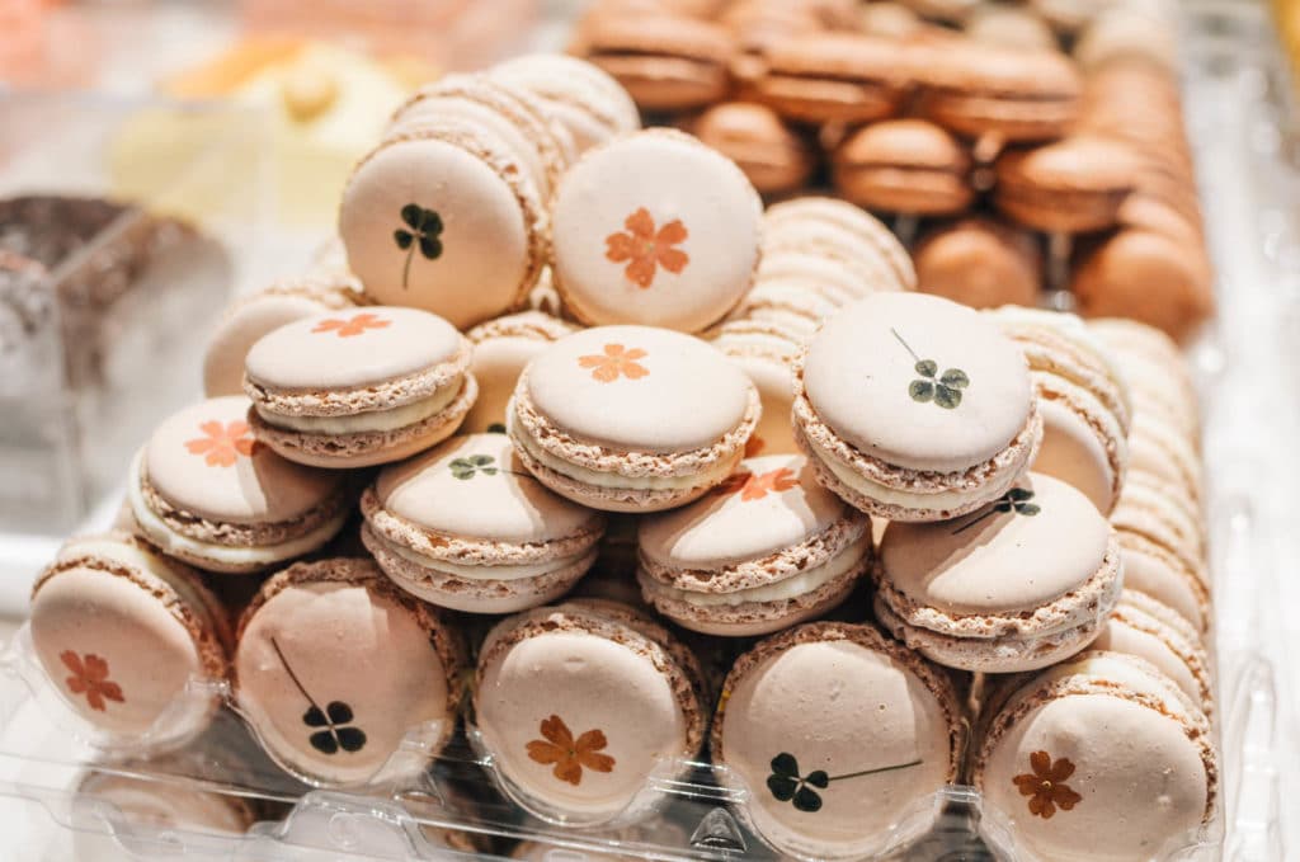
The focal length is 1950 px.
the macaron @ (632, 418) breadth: 0.045 m
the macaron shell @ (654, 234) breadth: 0.043 m
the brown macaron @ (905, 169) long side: 0.041 m
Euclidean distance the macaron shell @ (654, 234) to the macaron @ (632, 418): 0.067 m
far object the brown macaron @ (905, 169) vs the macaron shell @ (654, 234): The brown macaron
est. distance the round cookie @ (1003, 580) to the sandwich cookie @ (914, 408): 0.035 m
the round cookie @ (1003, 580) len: 0.045 m
